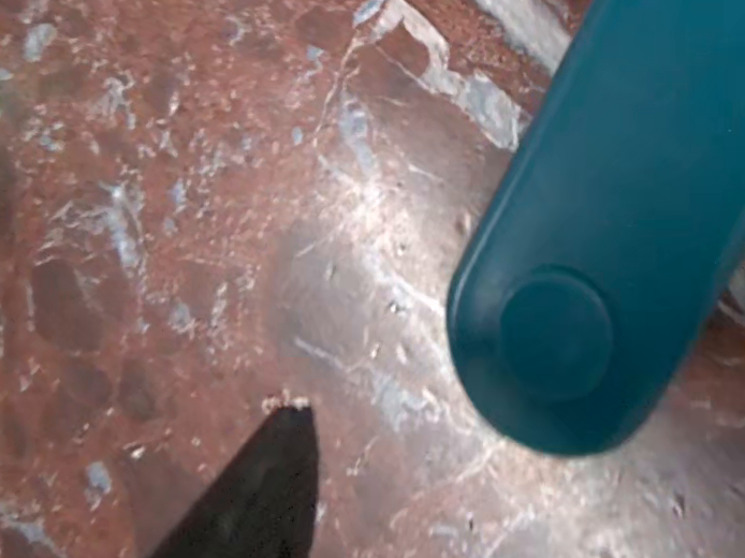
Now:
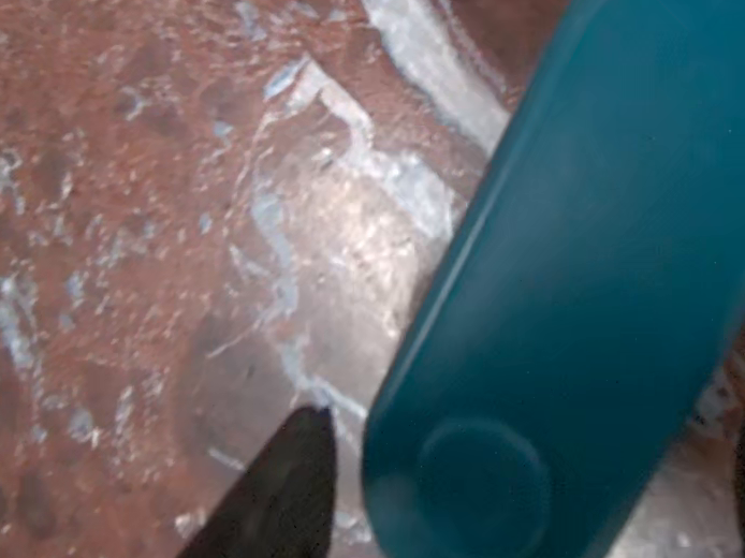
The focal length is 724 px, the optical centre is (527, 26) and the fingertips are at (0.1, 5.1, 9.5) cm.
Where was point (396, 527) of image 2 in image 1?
[481, 373]
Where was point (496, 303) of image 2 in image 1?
[567, 175]
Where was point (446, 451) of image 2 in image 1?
[523, 301]
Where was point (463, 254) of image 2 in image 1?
[538, 136]
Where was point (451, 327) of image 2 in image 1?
[527, 197]
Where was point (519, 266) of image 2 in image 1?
[587, 145]
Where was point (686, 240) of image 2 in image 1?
[730, 121]
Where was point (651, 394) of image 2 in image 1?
[701, 249]
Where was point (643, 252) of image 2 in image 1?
[693, 131]
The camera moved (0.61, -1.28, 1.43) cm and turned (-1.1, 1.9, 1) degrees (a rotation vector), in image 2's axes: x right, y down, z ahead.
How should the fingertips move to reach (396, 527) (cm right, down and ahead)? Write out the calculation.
Match in image 1: (481, 373)
Lens distortion: small
Corrected for the turn = (481, 373) rotated by (1.1, -1.9, -1) degrees = (463, 358)
Disparity in y = 358 − 527 = -169 px
Pixels from centre = 358 − 26 = 332 px
Depth = (focal length × move down − pixels from centre × move ahead) / disparity = (724 × (-1.28) − 332 × 1.43) / (-169) = (-926.72 − 474.76) / (-169) = -1401.48 / (-169) = 8.3 cm
Right of the camera ≈ -1.5 cm
Down from the camera ≈ 5.3 cm
Offset = (right, down, depth) − fingertips = (-1.5, 5.3, 8.3) − (0.1, 5.1, 9.5) = (-1.6, 0.2, -1.2) cm
Would closing now pinch that exact spot? yes
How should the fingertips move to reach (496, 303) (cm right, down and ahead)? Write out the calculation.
Match in image 1: (567, 175)
Lens distortion: small
Corrected for the turn = (567, 175) rotated by (1.1, -1.9, -1) degrees = (545, 160)
Disparity in y = 160 − 303 = -143 px
Pixels from centre = 160 − 26 = 134 px
Depth = (focal length × move down − pixels from centre × move ahead) / disparity = (724 × (-1.28) − 134 × 1.43) / (-143) = (-926.72 − 191.62) / (-143) = -1118.34 / (-143) = 7.8 cm
Right of the camera ≈ -0.3 cm
Down from the camera ≈ 2.8 cm
Offset = (right, down, depth) − fingertips = (-0.3, 2.8, 7.8) − (0.1, 5.1, 9.5) = (-0.4, -2.3, -1.7) cm
Would closing now pinch that exact spot? no
